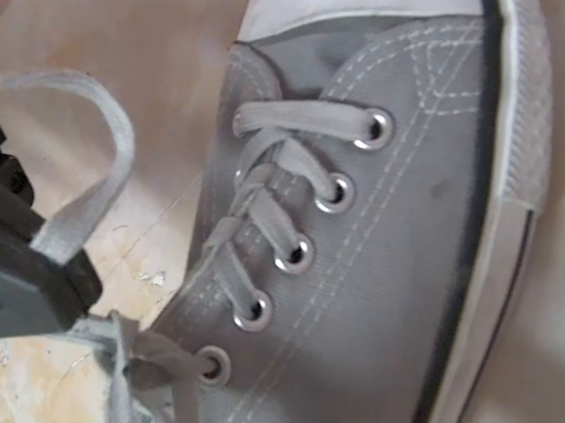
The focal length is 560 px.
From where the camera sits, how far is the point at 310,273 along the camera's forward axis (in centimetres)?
13.7

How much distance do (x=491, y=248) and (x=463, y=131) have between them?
0.025 m

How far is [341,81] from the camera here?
143 mm

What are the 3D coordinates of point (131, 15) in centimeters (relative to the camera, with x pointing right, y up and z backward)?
(-7.5, 8.9, -26.8)

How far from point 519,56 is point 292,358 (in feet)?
0.262

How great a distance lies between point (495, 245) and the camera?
0.136 meters

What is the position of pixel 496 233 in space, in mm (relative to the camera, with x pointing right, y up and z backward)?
(45, -5, -135)

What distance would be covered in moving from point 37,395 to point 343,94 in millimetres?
204

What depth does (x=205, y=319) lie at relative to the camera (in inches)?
5.31

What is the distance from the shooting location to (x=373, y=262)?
0.136m

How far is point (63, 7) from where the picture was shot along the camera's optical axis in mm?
308

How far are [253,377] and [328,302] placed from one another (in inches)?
0.96

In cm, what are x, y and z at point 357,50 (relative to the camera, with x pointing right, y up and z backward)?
(1.6, 3.6, -14.3)

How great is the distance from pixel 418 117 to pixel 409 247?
0.028 metres

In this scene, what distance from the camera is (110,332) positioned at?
0.123 metres

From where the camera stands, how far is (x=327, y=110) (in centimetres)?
14.0

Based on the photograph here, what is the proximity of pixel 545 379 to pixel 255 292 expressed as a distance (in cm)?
7.1

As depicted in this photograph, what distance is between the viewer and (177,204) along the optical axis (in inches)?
8.90
